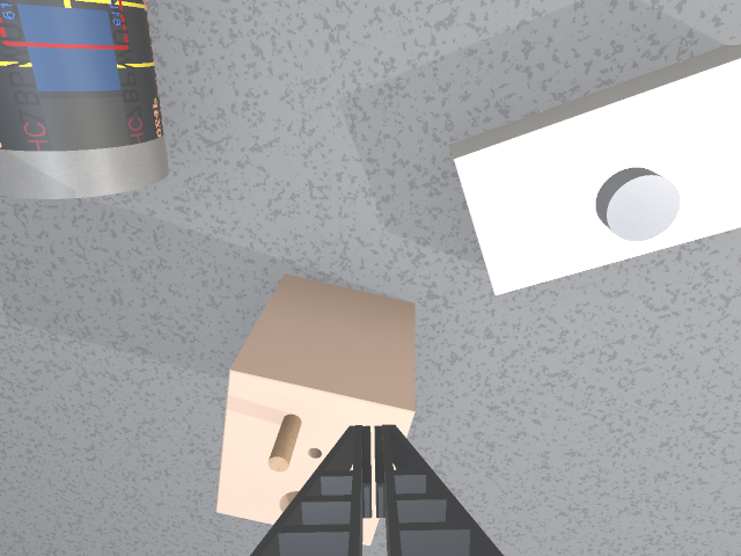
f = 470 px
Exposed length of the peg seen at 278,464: 0.019 m
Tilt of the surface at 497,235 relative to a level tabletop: 0 deg
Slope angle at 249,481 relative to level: 0 deg
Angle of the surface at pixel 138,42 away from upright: 1 deg
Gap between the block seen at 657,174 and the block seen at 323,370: 0.036 m
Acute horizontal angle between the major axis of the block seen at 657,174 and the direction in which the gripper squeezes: 20 deg
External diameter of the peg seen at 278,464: 0.006 m
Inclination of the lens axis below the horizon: 64 deg
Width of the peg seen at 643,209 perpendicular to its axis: 0.023 m
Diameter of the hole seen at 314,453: 0.005 m
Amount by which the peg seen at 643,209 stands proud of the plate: 0.011 m
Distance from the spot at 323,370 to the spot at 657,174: 0.128 m
